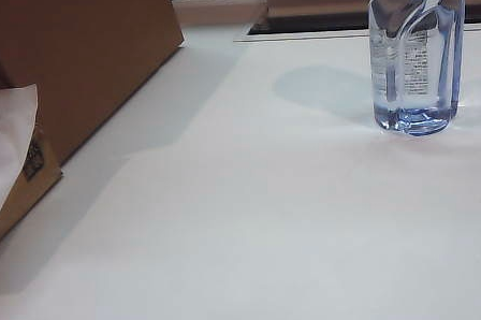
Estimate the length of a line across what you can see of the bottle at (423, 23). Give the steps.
Physical size ≈ 6.1 cm
Edges: (368, 23), (463, 23)
Size in the image = 463 - 368 = 95 px
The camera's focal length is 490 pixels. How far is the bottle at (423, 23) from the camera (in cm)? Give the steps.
Depth = focal length * physical size / size in the image = 490 * 6.1 / 95 = 31.5 cm
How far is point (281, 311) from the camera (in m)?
0.25
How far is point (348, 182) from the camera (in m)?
0.32
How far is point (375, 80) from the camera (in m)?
0.35
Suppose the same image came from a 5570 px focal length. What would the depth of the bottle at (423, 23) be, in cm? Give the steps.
Depth = focal length * physical size / size in the image = 5570 * 6.1 / 95 = 357.7 cm
